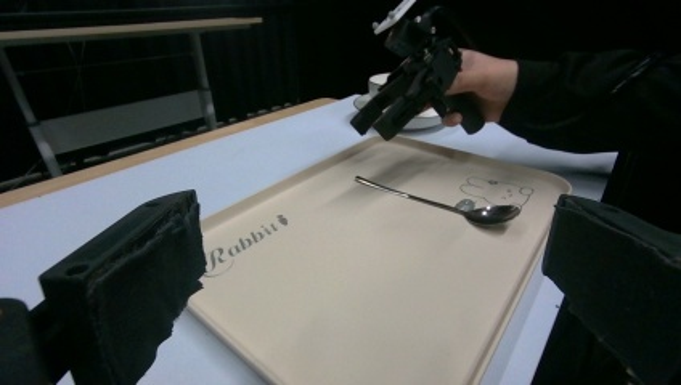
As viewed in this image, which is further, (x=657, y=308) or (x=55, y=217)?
(x=55, y=217)

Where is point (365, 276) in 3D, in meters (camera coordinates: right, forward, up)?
(0.020, 0.280, -0.067)

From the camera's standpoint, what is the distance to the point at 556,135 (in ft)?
1.28

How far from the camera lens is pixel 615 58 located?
1.197ft

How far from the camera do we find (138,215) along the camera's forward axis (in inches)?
2.93

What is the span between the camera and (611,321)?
0.229 ft

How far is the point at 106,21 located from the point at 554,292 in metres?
1.34

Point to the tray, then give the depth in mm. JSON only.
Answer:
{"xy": [338, 271], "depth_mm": 286}

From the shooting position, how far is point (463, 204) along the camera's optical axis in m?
0.37

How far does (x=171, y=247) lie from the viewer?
0.08 metres

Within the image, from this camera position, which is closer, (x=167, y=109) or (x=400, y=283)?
(x=400, y=283)

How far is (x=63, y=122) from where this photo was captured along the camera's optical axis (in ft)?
4.82

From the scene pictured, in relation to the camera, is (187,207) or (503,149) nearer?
(187,207)

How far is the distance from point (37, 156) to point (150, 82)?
641mm

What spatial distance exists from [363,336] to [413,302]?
0.05 metres

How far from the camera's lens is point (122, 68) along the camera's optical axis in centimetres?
173.8

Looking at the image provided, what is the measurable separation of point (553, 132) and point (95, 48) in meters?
1.96

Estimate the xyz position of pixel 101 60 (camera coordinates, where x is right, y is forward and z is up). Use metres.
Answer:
(-1.148, 1.662, 0.639)

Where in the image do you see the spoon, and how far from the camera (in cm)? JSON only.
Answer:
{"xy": [437, 202], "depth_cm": 37.5}
